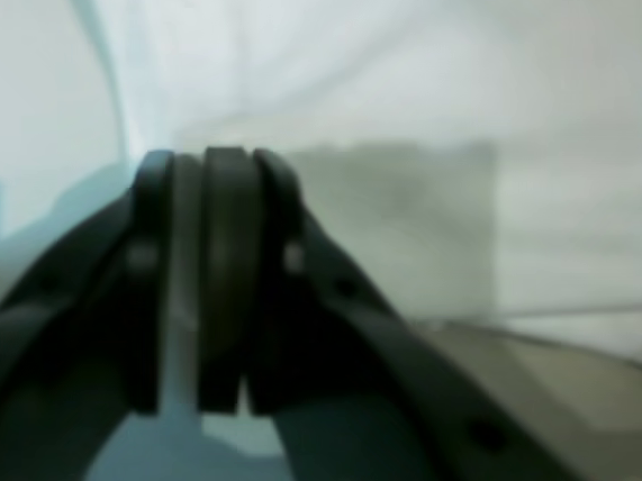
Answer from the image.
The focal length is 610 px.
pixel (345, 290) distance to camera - 90 millimeters.
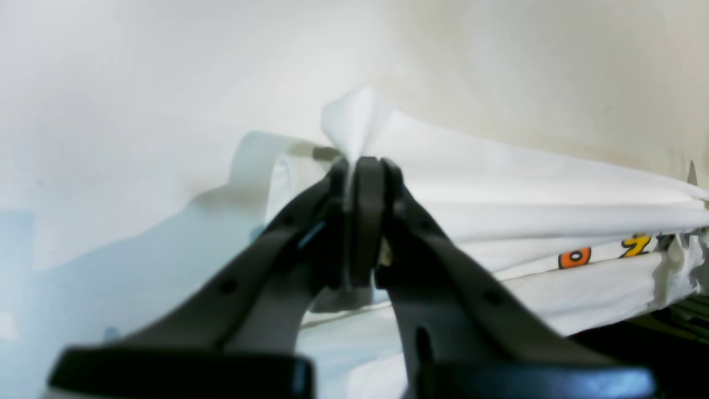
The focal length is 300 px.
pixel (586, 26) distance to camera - 243 millimeters.
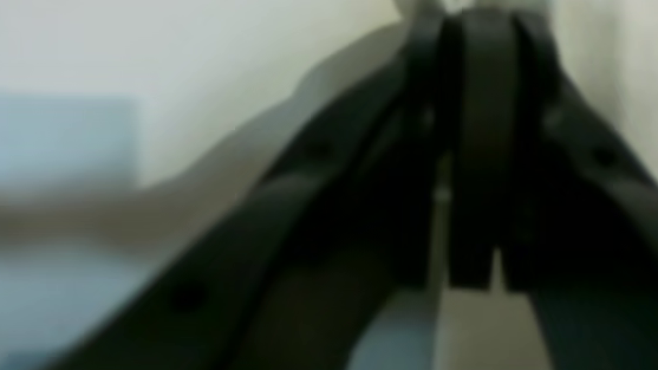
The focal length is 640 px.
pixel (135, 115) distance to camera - 121 millimeters.
